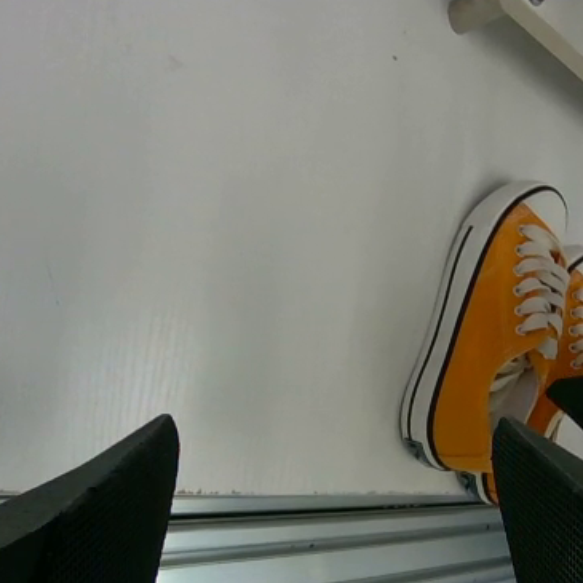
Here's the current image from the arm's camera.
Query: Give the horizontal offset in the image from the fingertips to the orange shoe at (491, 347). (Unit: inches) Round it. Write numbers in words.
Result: Four inches right.
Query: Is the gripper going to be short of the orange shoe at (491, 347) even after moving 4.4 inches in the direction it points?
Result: Yes.
